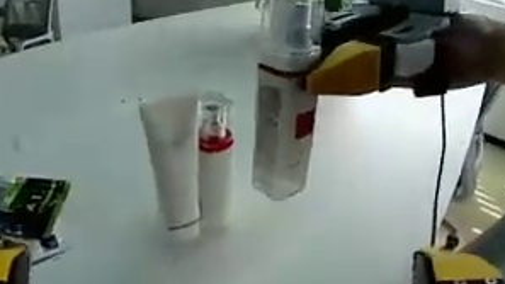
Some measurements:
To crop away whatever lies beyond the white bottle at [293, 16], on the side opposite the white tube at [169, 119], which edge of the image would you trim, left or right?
right
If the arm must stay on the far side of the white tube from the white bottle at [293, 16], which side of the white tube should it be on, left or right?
left
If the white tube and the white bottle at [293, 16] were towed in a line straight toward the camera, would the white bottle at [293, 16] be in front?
yes
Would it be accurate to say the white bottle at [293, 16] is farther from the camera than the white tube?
no
